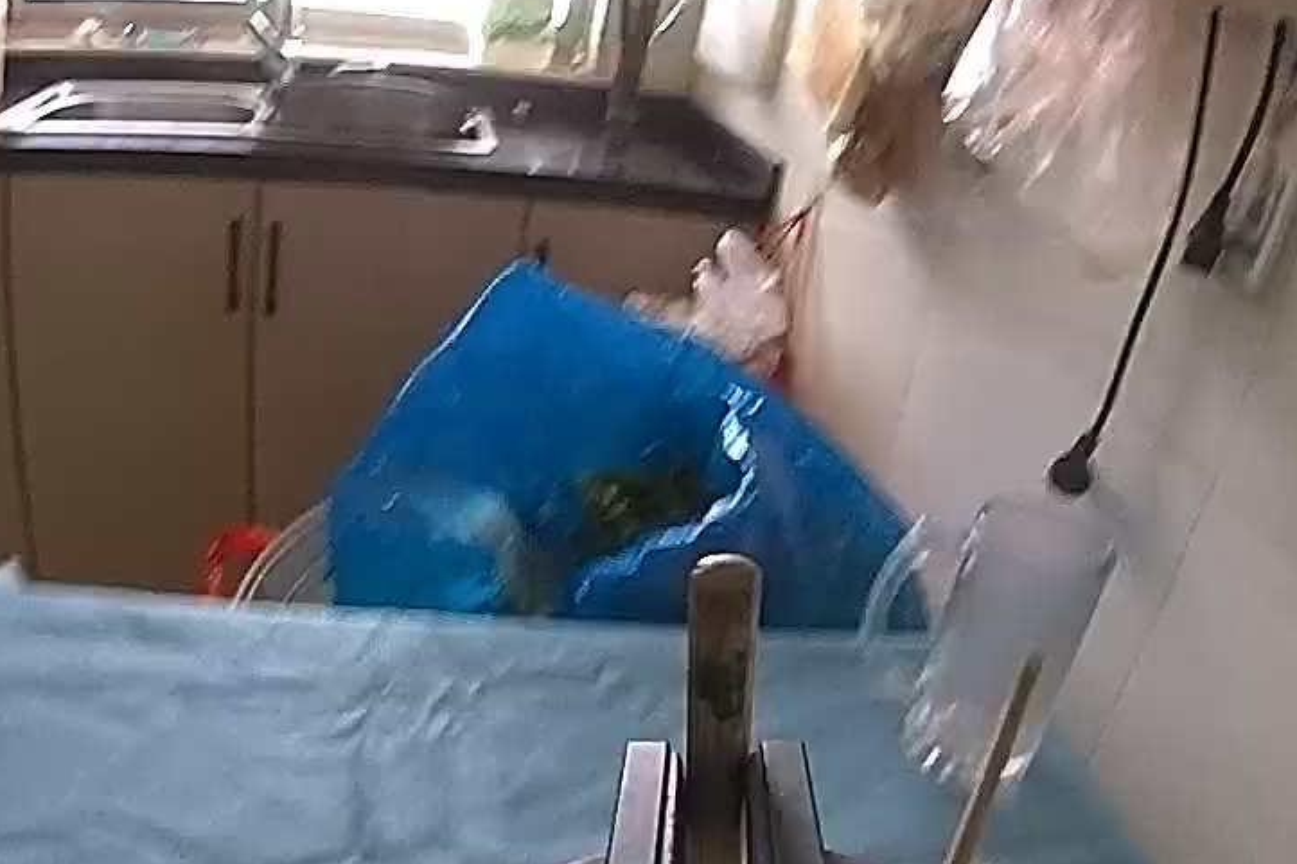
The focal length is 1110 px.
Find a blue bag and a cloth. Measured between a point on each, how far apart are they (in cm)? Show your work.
Blue bag: pixel (460, 507), depth ~ 84.8 cm
Cloth: pixel (92, 830), depth ~ 43.5 cm
Offset across the image ~ 16.9 cm
Depth offset = 84.8 - 43.5 = 41.3 cm
Total distance = sqrt(offset across the image**2 + depth offset**2) = sqrt(16.9**2 + 41.3**2) = 44.6 cm
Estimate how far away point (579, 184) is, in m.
1.466
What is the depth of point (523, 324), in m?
0.846
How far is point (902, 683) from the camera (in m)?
0.682
